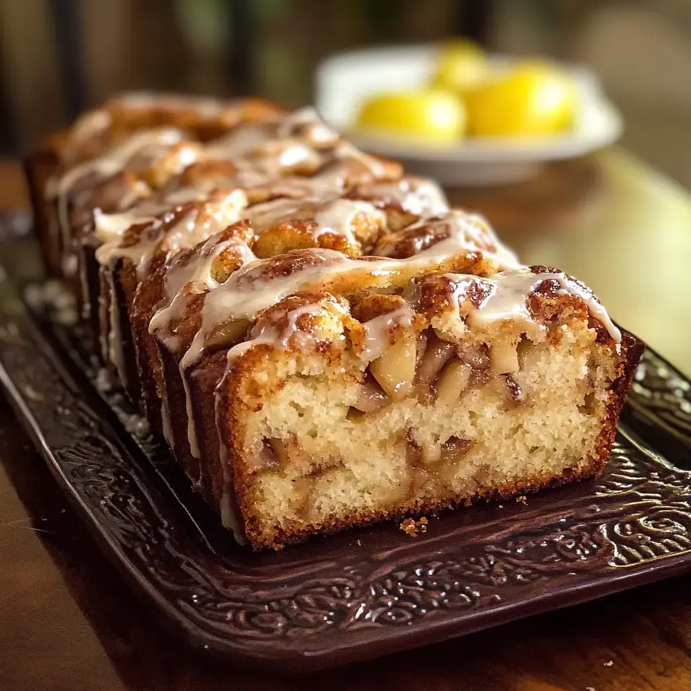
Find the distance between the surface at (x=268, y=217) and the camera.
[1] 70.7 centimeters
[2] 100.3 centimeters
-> [1] 70.7 centimeters
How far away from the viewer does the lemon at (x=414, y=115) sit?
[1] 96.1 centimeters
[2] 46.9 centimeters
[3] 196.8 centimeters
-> [1] 96.1 centimeters
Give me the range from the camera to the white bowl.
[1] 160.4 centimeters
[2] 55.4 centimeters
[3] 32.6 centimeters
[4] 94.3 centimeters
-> [4] 94.3 centimeters
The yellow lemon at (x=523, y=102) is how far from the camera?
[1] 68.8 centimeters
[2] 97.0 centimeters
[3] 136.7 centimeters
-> [2] 97.0 centimeters
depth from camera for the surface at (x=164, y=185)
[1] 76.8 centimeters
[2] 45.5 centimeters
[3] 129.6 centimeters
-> [1] 76.8 centimeters
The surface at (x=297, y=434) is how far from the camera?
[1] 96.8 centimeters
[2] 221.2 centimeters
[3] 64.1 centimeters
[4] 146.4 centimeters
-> [3] 64.1 centimeters
